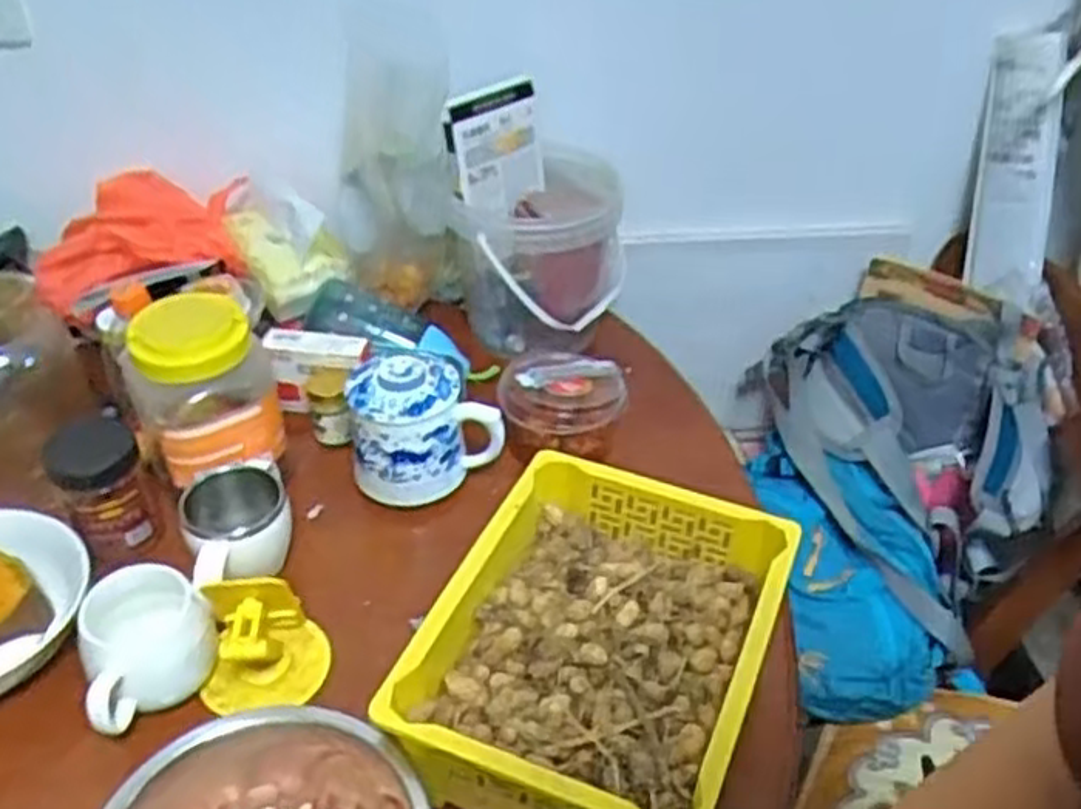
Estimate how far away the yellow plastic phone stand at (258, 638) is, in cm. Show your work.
Edges: (269, 576), (269, 707)
True size ≈ 9.7 cm
Size in the image = 707 − 576 = 131 px
Focal length ≈ 990 px
Depth = focal length × true size / size in the image = 990 × 9.7 / 131 = 73.3 cm
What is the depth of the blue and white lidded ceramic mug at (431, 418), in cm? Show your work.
Edges: (351, 431), (505, 431)
True size ≈ 14.0 cm
Size in the image = 505 − 351 = 154 px
Depth = focal length × true size / size in the image = 990 × 14.0 / 154 = 90.0 cm
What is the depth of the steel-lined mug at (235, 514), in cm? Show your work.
Edges: (237, 463), (236, 579)
True size ≈ 9.5 cm
Size in the image = √((237 − 236)² + (579 − 463)²) = 116 px
Depth = focal length × true size / size in the image = 990 × 9.5 / 116 = 81.1 cm
